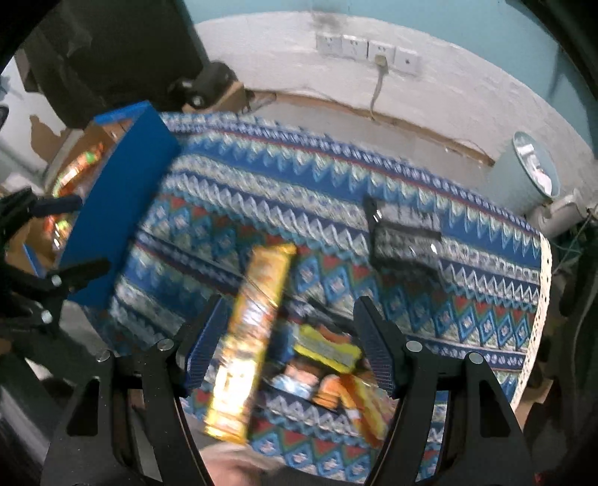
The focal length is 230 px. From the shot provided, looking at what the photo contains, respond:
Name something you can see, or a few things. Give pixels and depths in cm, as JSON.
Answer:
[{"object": "yellow pack", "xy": [250, 337], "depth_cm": 20.9}, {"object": "cartoon bag", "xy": [329, 374], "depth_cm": 19.1}, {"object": "black pack", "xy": [404, 239], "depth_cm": 22.8}]

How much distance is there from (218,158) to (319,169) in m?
0.14

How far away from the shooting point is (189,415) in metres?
0.19

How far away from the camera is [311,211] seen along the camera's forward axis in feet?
0.92

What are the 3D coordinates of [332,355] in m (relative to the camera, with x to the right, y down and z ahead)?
(0.041, 0.109, 0.200)

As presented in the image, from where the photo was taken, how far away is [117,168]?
23.8cm

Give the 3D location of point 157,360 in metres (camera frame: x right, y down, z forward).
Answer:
(-0.047, 0.042, 0.064)

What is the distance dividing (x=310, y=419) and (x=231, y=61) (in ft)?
3.66

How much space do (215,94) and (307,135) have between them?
2.277 ft

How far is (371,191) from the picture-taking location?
271 millimetres

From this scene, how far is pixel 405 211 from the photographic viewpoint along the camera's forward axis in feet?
0.78

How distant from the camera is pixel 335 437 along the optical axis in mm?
179

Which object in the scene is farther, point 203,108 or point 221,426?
point 203,108

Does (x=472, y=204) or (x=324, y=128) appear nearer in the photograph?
(x=472, y=204)

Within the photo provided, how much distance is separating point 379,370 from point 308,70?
2.978ft

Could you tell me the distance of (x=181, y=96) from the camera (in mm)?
737

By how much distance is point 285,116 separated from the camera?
828mm

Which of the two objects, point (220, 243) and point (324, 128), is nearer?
point (220, 243)
